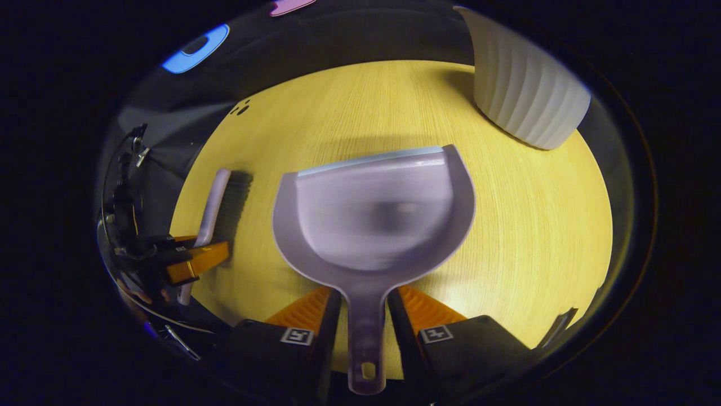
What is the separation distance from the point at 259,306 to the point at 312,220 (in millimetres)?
160

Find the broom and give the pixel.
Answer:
[213,206]

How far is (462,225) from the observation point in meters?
0.131

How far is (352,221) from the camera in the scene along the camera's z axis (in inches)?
7.08

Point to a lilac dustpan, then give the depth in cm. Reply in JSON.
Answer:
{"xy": [374, 214], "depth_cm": 17.7}

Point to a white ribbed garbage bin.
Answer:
[524, 84]

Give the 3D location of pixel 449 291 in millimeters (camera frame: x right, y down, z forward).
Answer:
(83, 91, 139)

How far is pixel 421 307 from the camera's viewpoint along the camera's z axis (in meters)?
0.089

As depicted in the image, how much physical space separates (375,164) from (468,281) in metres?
0.165

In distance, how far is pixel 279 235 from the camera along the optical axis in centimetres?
15.6

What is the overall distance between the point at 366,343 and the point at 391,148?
0.754ft

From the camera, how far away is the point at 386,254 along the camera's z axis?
160mm

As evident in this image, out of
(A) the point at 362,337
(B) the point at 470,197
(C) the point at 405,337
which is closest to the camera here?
(C) the point at 405,337

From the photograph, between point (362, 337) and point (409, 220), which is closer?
point (362, 337)

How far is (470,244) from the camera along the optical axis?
0.495 ft

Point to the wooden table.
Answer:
[535,225]

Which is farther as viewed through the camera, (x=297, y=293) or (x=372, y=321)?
(x=297, y=293)

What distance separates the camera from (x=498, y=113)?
0.160 metres

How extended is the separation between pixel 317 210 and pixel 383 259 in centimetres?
9.1

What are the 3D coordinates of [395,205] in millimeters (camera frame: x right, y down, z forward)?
(34, -2, 175)

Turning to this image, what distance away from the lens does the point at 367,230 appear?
0.174 m
